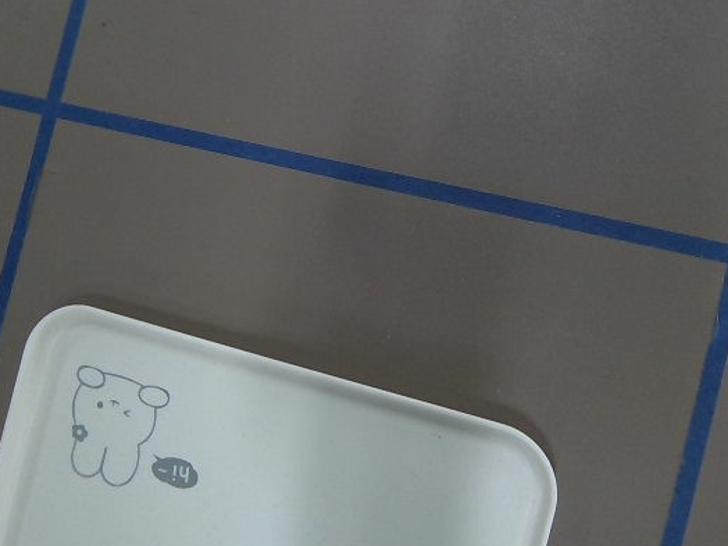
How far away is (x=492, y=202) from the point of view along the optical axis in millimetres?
352

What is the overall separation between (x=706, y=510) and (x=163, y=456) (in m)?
0.295

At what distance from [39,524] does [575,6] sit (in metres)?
0.429

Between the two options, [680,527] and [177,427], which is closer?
[680,527]

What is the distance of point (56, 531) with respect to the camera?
0.378m

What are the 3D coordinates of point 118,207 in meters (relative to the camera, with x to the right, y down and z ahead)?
(-0.148, -0.039, 0.385)

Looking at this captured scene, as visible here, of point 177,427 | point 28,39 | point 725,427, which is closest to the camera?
point 725,427

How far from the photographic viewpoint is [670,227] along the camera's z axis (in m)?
0.337

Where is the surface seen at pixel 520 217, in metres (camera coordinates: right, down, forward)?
(0.085, -0.030, 0.349)

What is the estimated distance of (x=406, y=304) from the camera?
35.6cm

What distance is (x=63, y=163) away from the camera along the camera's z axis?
39.2 centimetres

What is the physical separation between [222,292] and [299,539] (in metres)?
0.146

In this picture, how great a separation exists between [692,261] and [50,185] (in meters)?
0.372

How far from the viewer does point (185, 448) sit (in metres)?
0.369

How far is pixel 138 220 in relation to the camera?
0.383 m

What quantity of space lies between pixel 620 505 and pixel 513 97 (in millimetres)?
224

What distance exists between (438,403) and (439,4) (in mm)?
223

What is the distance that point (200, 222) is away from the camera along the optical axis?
377 millimetres

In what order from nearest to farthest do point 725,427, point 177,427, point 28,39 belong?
1. point 725,427
2. point 177,427
3. point 28,39

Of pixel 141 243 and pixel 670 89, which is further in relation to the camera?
pixel 141 243

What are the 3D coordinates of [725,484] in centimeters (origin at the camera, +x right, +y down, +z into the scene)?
(18.4, 10.8, 32.7)

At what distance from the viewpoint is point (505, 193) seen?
35.1cm
